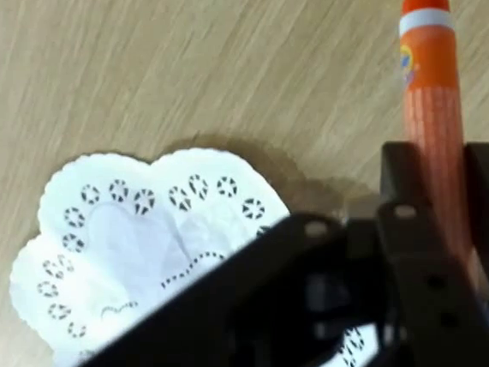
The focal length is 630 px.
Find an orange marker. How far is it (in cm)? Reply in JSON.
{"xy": [430, 61], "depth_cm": 16.9}
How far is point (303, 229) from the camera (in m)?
0.119
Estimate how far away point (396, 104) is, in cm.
27.6
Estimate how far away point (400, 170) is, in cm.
15.0
